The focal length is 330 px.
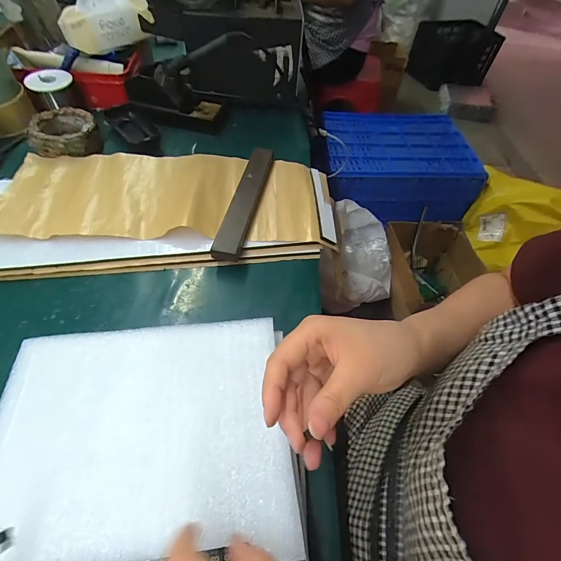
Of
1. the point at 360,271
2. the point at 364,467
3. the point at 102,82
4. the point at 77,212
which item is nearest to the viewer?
the point at 364,467

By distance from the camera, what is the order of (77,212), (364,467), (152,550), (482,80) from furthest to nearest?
(482,80)
(77,212)
(364,467)
(152,550)

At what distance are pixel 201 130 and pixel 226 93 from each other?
8.5 cm

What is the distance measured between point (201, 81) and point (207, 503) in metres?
0.582

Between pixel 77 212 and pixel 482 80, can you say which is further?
pixel 482 80

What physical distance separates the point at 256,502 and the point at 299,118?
57.4 centimetres

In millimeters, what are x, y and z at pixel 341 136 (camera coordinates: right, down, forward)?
(203, -481, 1114)

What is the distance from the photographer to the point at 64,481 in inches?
8.68

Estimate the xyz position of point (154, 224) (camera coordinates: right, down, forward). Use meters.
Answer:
(-0.150, -0.067, 0.397)

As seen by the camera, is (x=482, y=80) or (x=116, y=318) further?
(x=482, y=80)

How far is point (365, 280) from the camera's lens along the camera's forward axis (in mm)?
900

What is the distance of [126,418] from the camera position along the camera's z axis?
245mm

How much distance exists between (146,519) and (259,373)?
118 mm

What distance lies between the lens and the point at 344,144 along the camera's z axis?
109.6 cm

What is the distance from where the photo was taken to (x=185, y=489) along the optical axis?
0.224m

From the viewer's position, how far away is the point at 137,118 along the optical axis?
53.2 cm

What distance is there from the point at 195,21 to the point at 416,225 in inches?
34.26

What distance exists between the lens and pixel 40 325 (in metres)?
0.333

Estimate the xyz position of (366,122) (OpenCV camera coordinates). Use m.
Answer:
(0.302, -0.556, 1.172)

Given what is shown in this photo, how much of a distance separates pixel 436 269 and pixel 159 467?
1199 mm

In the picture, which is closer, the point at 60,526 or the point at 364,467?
the point at 60,526

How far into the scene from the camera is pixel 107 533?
0.205 metres

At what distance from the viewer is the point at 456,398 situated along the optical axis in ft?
0.730
